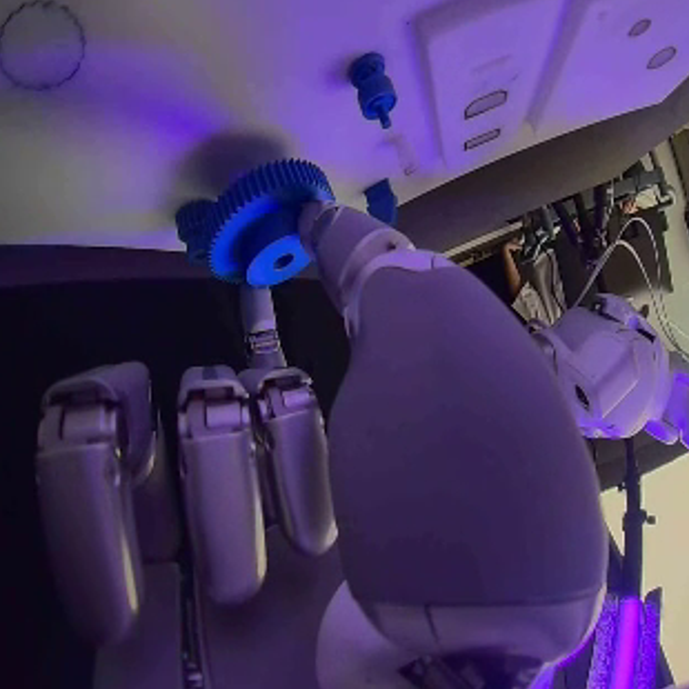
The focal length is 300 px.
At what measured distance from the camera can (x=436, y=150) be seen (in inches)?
6.79

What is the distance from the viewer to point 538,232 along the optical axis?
3.754ft

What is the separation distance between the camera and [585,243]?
567mm

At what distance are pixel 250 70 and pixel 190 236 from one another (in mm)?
80

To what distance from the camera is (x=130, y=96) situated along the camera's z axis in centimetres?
6.6

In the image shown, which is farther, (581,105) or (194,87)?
(581,105)

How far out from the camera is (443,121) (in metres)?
0.129

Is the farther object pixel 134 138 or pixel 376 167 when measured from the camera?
pixel 376 167

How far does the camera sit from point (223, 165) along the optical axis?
12.1 cm

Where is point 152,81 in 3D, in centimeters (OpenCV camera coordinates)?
(-5.8, -6.3, 6.5)

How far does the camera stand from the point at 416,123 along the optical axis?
140 mm

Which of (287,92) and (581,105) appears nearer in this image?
(287,92)

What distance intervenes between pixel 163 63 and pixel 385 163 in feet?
0.460

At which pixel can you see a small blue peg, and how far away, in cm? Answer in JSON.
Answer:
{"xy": [372, 83], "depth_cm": 9.2}

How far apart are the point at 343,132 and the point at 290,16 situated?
0.068 m

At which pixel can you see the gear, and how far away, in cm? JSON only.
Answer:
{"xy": [263, 221], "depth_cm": 11.5}

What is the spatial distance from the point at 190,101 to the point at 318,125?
59mm

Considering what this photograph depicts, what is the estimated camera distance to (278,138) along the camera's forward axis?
0.120 meters

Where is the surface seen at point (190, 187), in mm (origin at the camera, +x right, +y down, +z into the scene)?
(-74, -60, 124)
